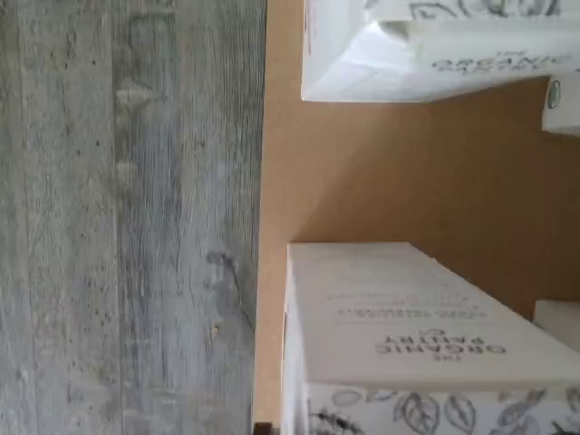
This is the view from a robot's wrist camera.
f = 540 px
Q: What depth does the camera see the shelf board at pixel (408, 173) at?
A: Approximately 0.29 m
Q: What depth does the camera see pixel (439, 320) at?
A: Approximately 0.15 m
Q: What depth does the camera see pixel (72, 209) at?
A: Approximately 0.35 m
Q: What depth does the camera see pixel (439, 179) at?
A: Approximately 0.29 m
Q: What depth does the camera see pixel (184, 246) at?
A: Approximately 0.36 m
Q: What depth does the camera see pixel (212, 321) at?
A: Approximately 0.37 m
